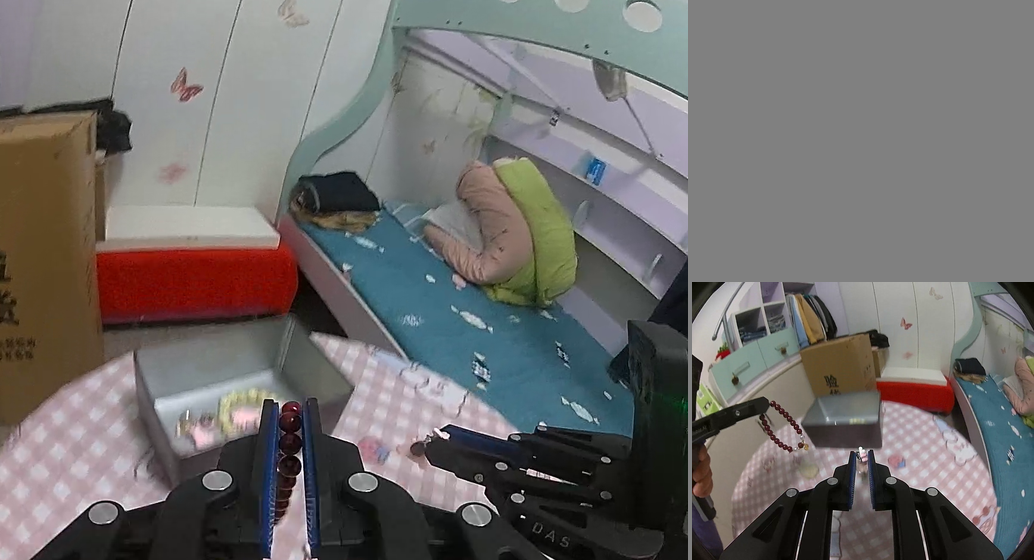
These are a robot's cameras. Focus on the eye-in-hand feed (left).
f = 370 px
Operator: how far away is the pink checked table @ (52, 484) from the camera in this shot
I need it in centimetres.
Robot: 17.2
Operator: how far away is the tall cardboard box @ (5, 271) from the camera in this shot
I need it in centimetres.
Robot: 54.9
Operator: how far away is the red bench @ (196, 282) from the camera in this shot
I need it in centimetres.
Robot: 124.4
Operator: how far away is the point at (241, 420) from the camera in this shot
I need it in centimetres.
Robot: 28.2
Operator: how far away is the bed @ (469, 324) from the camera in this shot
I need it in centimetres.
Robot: 120.6
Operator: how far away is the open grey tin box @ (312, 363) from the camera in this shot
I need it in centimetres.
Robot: 30.8
